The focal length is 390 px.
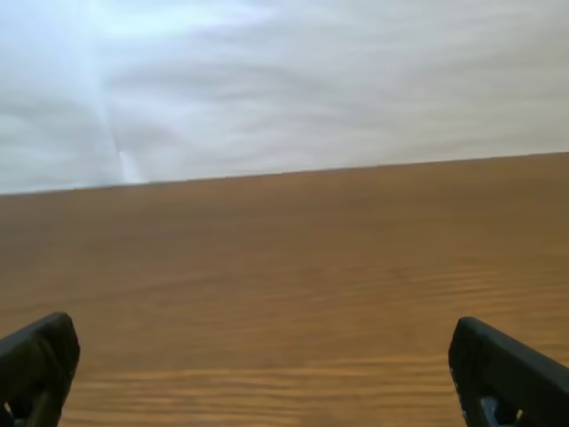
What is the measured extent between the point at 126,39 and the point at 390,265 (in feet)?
1.527

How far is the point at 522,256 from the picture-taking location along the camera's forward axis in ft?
1.398

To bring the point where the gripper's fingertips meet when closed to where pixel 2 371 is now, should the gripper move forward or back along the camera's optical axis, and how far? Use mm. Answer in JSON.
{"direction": "back", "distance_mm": 30}

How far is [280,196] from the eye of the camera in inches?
22.72

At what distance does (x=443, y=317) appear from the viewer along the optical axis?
0.353m

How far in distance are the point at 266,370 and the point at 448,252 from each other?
248 mm

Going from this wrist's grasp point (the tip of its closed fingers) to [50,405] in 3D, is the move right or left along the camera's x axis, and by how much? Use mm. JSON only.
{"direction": "left", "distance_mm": 47}

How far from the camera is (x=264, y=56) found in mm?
558

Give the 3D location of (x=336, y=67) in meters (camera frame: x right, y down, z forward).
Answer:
(0.074, -0.214, 0.573)

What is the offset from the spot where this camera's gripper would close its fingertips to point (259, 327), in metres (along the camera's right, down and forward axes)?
(-0.018, 0.073, 0.253)

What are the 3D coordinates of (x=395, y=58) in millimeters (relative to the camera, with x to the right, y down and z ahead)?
(159, -224, 573)

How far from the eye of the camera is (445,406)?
10.95 inches

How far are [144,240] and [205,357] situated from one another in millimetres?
220

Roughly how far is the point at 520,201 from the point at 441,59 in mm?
228

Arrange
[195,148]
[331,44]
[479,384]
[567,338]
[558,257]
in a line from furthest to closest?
[195,148]
[331,44]
[558,257]
[567,338]
[479,384]

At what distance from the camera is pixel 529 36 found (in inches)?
22.46

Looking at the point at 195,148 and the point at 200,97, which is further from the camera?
the point at 195,148

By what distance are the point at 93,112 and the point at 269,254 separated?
36.9 cm

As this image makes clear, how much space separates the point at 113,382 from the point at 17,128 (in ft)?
1.589

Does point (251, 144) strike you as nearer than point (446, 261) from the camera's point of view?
No

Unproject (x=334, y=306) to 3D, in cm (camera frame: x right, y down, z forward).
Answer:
(4.7, 8.9, 37.3)

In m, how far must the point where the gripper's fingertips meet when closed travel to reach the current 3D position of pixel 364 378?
0.232

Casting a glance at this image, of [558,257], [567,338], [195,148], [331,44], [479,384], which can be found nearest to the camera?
[479,384]

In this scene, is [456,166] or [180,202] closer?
[180,202]

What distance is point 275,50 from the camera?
0.555 m

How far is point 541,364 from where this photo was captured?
0.250ft

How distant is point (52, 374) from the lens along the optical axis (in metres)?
0.084
